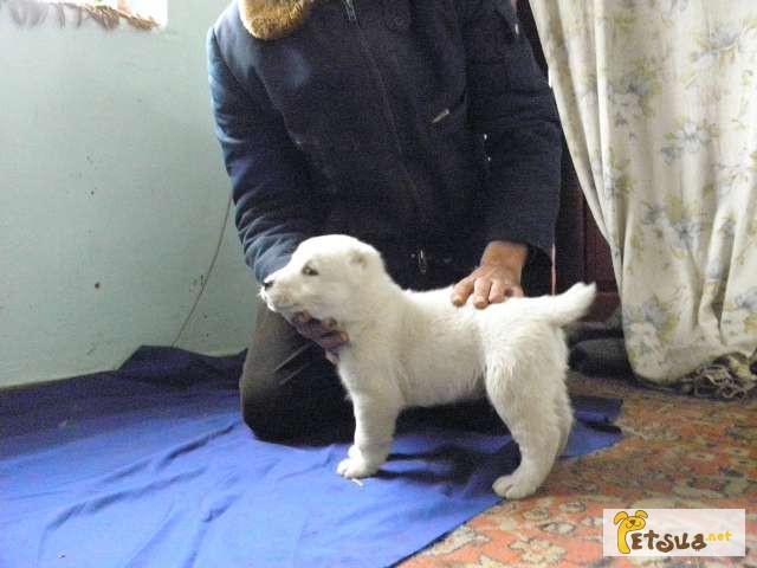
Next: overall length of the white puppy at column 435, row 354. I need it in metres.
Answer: Roughly 0.500 metres.
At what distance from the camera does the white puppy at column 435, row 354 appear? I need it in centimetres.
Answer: Around 154.0 centimetres.
